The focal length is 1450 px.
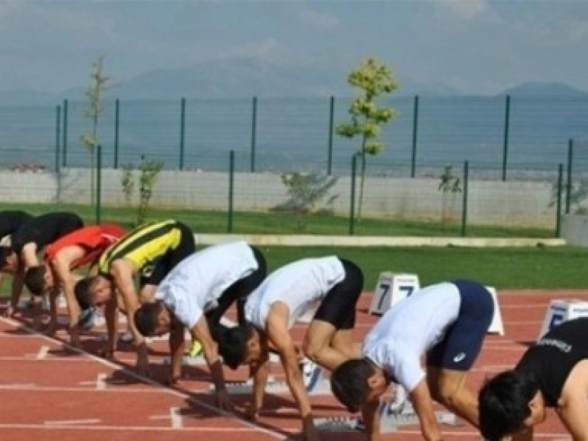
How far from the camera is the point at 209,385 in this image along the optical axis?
1271 centimetres

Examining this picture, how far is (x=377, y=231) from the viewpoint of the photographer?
121 ft

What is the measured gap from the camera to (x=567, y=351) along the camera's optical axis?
718 cm

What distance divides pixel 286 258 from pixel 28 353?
39.9 ft

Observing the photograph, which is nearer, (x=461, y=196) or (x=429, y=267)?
(x=429, y=267)

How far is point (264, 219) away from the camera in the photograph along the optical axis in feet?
134

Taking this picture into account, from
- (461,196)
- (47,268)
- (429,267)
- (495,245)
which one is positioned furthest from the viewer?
(461,196)

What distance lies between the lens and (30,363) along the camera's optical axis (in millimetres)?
14092

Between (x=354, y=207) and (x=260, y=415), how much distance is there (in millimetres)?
27272

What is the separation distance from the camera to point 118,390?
12.4 metres

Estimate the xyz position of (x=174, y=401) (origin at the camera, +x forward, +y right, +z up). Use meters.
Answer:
(11.94, -0.99, -1.49)

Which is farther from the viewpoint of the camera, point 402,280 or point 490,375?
point 402,280

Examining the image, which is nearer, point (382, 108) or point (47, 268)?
point (47, 268)

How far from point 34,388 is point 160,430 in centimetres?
233

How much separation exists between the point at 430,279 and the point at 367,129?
2023 cm

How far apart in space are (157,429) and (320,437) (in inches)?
50.0

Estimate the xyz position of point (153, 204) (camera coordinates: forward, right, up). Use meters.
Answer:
(45.23, -4.39, 0.51)

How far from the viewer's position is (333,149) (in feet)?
150

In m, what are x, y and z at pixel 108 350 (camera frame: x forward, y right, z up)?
(14.47, -1.86, -1.30)

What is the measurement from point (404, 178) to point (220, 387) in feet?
106

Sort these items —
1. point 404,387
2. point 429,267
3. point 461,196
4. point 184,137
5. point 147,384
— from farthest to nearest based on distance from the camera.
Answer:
point 184,137 > point 461,196 > point 429,267 > point 147,384 > point 404,387

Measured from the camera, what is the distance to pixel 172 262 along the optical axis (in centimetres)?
1405

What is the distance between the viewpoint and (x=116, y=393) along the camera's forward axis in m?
12.3
